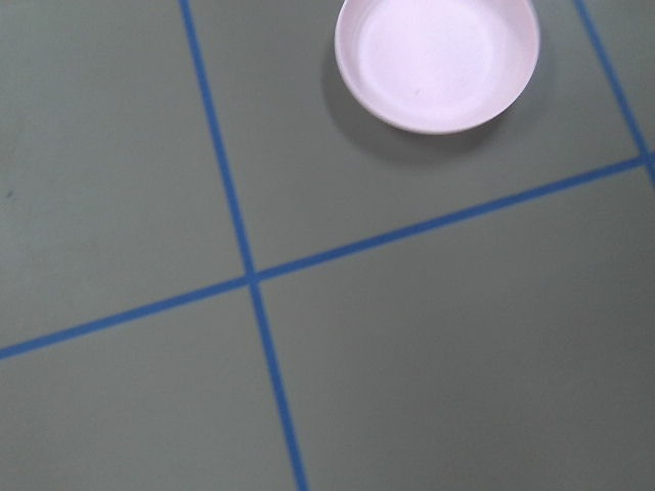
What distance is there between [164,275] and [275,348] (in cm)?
12.3

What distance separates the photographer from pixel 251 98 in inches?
19.39

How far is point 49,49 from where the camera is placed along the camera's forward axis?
49.9 centimetres

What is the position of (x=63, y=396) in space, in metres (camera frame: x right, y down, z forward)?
(-0.270, 0.133, 0.436)

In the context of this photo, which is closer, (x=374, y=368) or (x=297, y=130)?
(x=374, y=368)

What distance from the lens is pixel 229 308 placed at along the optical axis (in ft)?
1.494

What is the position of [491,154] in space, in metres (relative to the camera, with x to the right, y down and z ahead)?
(0.118, -0.089, 0.492)

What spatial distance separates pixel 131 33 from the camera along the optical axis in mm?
505

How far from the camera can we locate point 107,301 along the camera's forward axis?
45.3 centimetres

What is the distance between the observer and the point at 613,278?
0.473m

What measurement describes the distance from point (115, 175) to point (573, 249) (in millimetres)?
443

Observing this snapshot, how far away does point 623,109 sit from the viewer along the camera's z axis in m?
0.507

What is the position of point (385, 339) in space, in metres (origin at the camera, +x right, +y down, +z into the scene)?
(0.012, 0.085, 0.456)

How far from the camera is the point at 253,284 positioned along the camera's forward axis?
0.460m

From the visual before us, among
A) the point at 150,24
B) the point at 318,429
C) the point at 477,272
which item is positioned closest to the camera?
the point at 318,429

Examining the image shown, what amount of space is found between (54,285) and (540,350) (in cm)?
44.8

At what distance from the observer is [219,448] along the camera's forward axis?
0.433 meters

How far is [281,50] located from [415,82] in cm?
13.8

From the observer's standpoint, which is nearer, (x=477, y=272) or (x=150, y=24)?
(x=477, y=272)

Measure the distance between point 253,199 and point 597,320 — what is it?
0.341m

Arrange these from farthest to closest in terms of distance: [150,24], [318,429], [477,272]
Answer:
1. [150,24]
2. [477,272]
3. [318,429]

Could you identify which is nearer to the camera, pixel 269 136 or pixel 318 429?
pixel 318 429

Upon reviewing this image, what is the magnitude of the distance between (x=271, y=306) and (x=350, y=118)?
197 mm
